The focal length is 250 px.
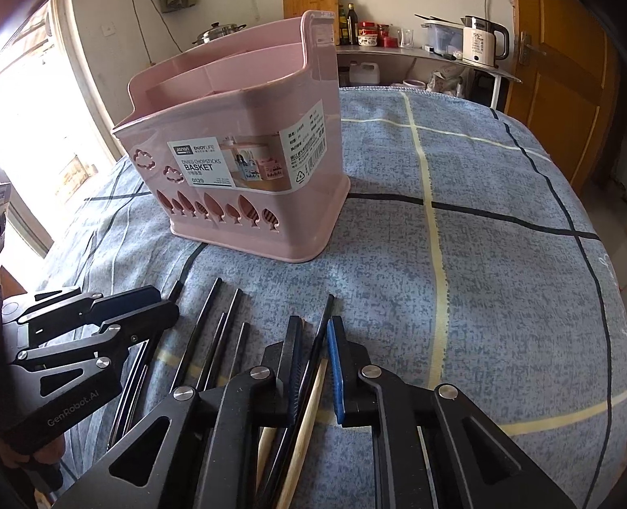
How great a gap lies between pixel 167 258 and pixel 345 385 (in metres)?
0.169

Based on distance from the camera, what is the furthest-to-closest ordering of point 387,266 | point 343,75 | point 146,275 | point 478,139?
1. point 343,75
2. point 478,139
3. point 146,275
4. point 387,266

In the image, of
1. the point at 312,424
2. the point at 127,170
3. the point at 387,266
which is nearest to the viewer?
the point at 312,424

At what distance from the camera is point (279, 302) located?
0.464ft

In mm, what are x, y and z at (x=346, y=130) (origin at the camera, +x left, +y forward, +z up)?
(-38, 264, 145)

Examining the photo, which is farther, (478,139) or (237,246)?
(478,139)

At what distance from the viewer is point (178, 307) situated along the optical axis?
14.0 centimetres

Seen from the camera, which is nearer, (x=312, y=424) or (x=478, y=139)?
(x=312, y=424)

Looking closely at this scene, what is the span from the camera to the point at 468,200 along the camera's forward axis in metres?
0.172

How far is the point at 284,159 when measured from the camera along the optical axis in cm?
10.5

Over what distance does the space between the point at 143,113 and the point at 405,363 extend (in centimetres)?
24.5

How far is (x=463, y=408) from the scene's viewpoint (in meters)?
0.054

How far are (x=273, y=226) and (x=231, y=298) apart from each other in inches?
2.05

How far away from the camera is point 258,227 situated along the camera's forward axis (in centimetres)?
15.3

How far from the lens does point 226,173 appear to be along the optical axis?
119 mm

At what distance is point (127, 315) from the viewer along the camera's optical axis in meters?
0.108

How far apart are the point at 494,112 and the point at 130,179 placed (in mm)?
588

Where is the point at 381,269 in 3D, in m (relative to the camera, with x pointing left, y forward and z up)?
(-0.041, 0.145, -0.009)

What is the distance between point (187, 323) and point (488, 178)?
10.91 inches

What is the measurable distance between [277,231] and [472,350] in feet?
0.431

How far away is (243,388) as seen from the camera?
0.069m

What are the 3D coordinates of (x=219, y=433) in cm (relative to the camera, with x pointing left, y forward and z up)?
(2.4, 4.9, -4.6)
